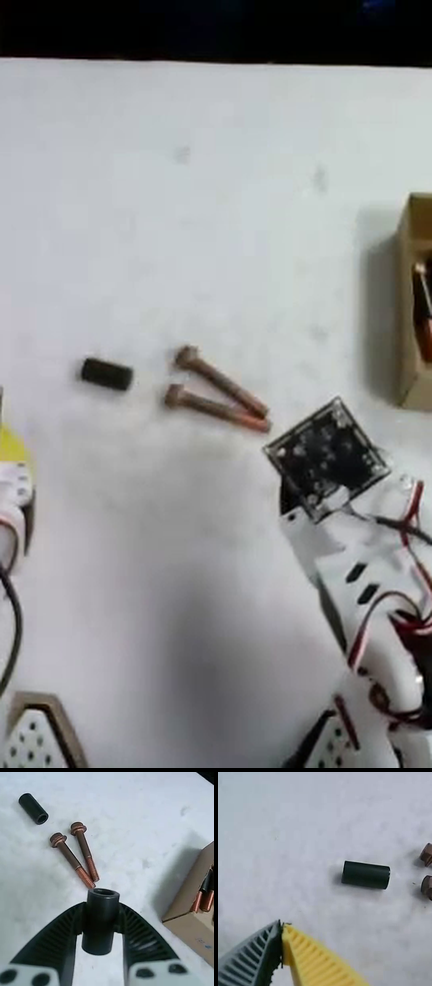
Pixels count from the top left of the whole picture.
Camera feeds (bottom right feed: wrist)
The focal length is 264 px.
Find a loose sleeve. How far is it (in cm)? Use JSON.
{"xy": [365, 874], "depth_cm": 18.5}
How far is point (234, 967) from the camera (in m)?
0.093
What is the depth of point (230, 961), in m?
0.097
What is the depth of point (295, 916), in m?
0.184
